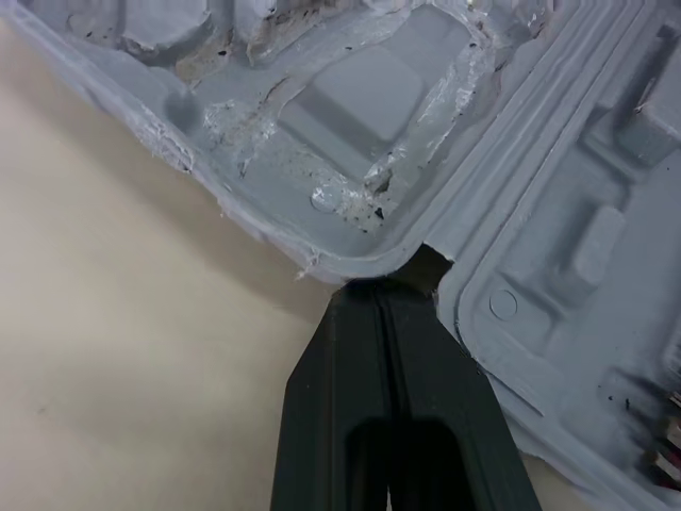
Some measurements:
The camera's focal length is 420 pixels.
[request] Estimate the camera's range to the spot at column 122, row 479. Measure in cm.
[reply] 8.9 cm.
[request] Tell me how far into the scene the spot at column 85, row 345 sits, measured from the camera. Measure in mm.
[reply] 96 mm.
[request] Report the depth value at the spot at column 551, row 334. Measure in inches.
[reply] 3.9 in.
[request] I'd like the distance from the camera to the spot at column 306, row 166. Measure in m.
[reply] 0.111 m.
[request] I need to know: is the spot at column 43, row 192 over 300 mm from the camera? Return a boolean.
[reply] False
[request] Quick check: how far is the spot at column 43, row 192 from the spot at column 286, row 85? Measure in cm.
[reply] 6.9 cm.
